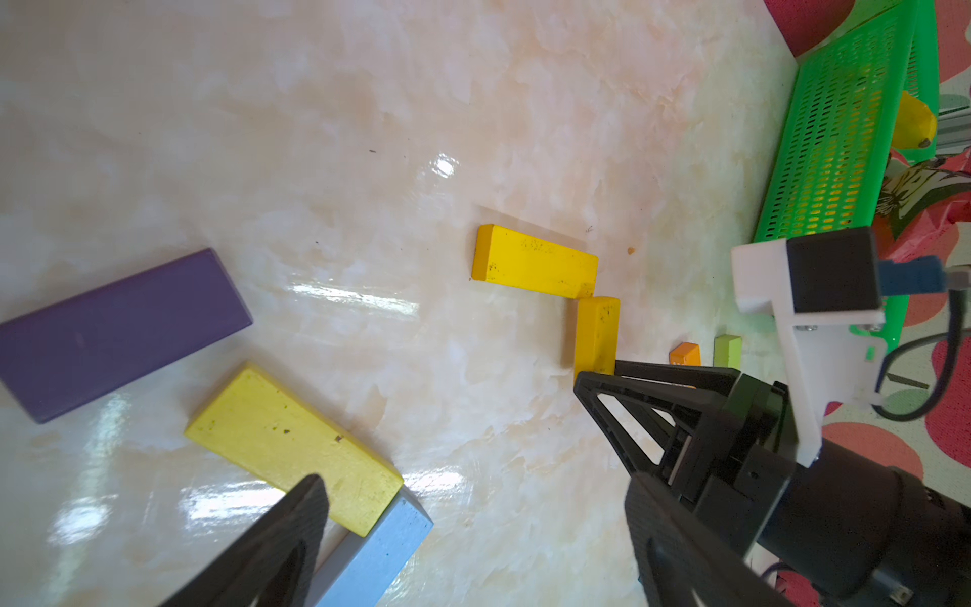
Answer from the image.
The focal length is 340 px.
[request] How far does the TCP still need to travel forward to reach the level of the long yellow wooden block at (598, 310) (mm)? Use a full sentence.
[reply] Measured along the approach axis, the fingertips are short of the long yellow wooden block at (598, 310) by 130 millimeters.
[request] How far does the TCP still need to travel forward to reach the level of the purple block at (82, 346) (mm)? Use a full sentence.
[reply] Measured along the approach axis, the fingertips are short of the purple block at (82, 346) by 25 millimeters.
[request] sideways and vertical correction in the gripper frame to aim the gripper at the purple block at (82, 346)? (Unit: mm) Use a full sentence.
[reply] The in-plane displacement from the gripper axis to the purple block at (82, 346) amounts to 123 millimeters left and 28 millimeters up.
